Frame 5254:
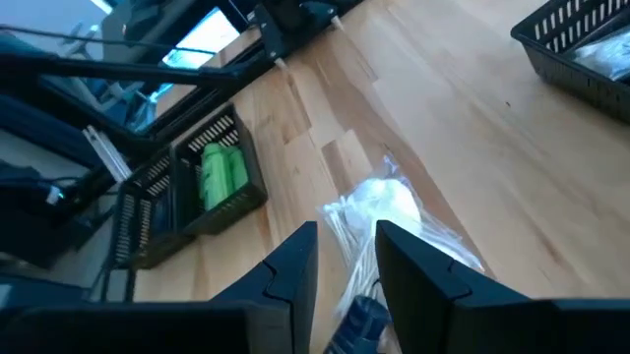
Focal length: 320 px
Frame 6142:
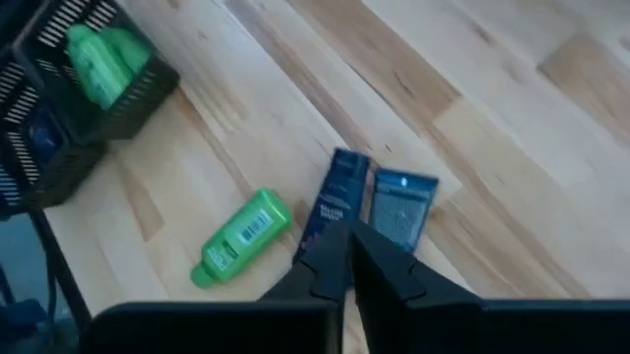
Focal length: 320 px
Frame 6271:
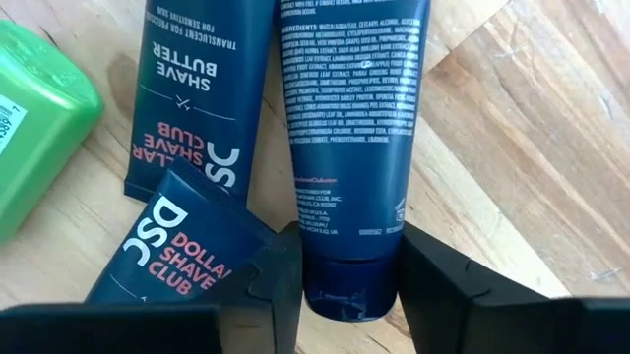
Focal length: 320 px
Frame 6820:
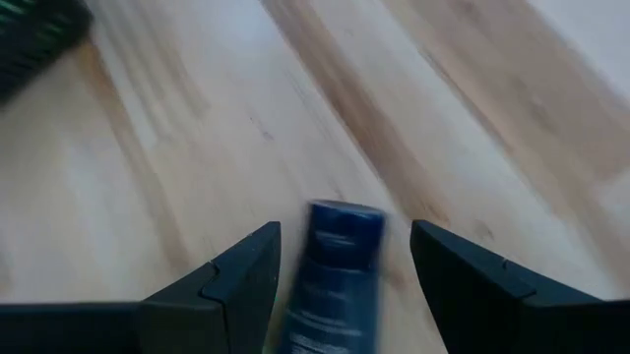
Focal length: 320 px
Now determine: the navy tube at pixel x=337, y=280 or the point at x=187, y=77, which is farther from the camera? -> The point at x=187, y=77.
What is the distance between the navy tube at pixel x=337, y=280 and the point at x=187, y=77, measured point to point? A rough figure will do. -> 122mm.
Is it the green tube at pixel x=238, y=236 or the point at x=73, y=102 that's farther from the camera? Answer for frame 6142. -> The point at x=73, y=102.
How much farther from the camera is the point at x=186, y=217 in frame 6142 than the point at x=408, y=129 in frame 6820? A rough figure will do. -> 173mm.
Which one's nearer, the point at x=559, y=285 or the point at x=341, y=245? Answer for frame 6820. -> The point at x=559, y=285.
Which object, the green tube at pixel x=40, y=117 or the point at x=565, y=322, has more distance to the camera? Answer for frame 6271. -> The green tube at pixel x=40, y=117.
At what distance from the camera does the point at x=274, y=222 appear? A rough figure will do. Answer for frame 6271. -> 117mm.
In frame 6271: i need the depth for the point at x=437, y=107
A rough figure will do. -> 100mm.
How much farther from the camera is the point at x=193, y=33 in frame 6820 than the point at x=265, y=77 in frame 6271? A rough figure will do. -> 59mm.
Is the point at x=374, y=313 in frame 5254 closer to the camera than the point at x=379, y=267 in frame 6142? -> No.
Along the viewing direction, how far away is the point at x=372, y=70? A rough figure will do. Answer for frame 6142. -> 260mm.
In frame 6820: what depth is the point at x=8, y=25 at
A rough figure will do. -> 147mm.
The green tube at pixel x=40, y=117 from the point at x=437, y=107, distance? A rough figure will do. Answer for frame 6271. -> 118mm.
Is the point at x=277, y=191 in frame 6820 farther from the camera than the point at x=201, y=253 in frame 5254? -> No.
